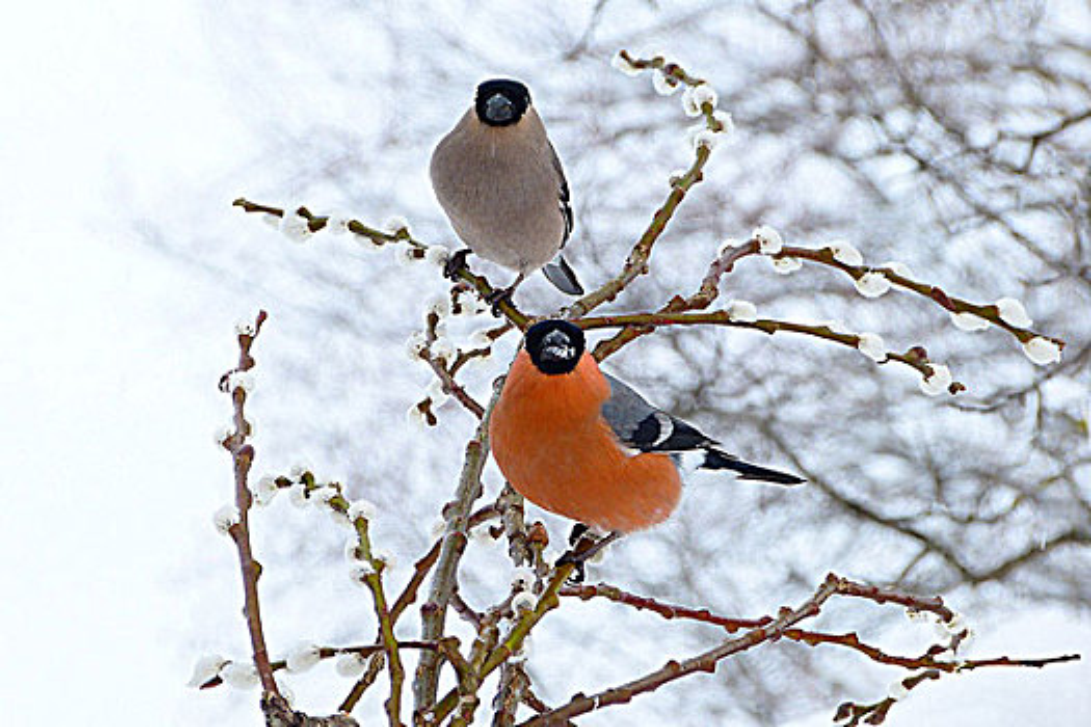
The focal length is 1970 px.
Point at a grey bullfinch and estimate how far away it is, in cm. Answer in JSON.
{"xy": [506, 185], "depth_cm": 88.3}
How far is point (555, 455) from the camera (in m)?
0.683
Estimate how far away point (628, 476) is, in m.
0.704
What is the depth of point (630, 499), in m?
0.705
